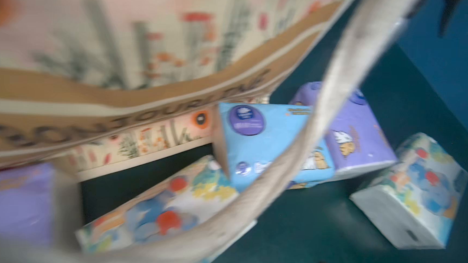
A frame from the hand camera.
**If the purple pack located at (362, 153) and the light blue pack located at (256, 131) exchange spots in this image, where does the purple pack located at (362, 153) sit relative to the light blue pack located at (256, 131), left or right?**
Left.

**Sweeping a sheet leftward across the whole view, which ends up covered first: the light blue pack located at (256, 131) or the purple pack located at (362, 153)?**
The purple pack.

